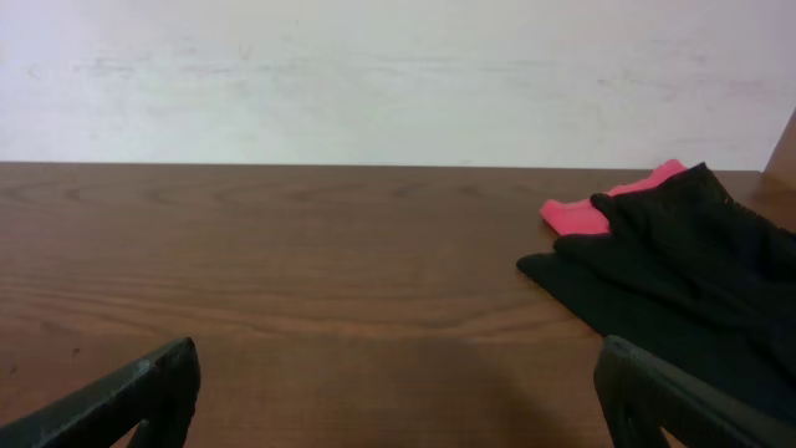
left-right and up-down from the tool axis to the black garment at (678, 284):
right by 26.0 centimetres, down by 13.4 centimetres
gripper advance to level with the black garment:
24.1 centimetres
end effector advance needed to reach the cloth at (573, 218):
35.6 centimetres
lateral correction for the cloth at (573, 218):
right
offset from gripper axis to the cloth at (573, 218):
right by 20.6 centimetres, down by 11.9 centimetres
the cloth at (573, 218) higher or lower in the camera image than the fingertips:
higher
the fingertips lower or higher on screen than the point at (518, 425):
higher
